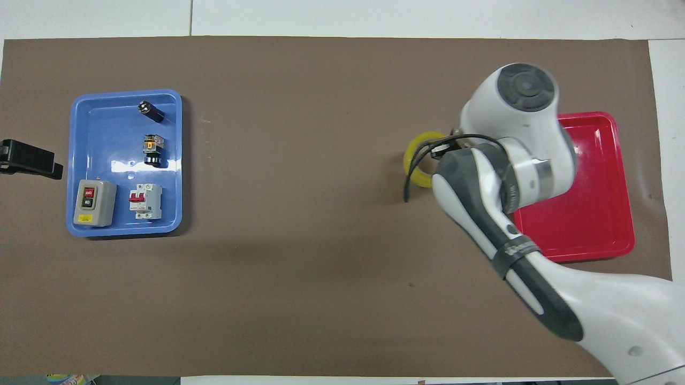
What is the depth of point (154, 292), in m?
0.820
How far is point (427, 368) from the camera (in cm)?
81.5
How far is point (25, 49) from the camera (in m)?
0.914
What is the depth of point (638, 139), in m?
0.871
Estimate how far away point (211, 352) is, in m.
0.817
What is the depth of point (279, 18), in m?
0.910
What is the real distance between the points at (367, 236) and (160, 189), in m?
0.487
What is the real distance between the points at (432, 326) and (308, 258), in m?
0.318
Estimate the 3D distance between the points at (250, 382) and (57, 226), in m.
0.569
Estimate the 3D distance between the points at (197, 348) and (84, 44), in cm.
78.6
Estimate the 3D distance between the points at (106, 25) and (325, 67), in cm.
55.7
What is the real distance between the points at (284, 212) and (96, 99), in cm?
51.4
